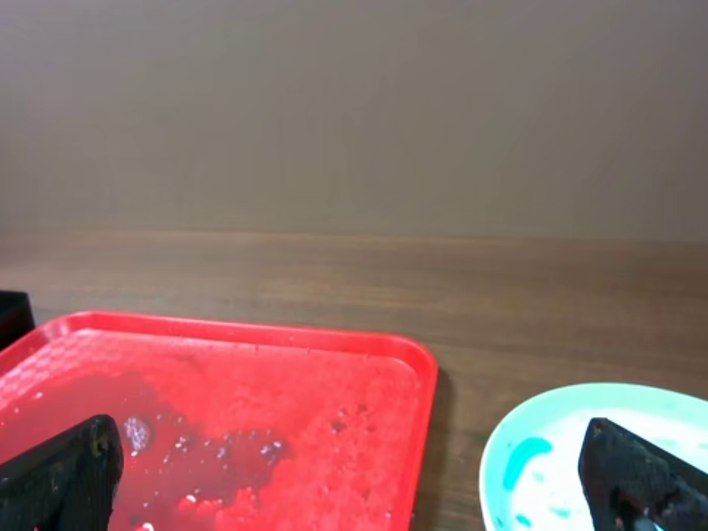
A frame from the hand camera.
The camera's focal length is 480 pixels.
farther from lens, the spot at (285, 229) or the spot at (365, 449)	the spot at (285, 229)
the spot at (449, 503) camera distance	11.0 inches
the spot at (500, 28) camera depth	19.7 inches
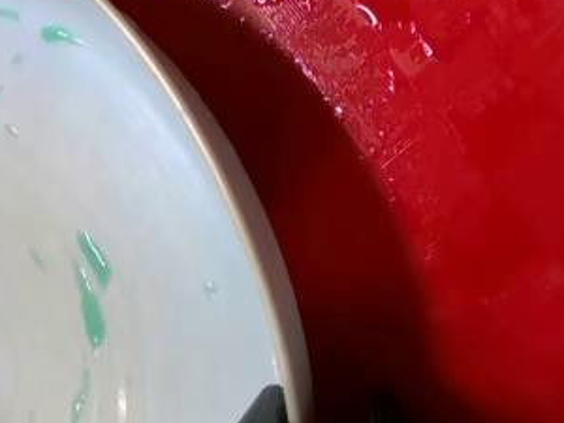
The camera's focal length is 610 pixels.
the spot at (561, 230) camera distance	3.2 inches
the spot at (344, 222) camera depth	3.8 inches
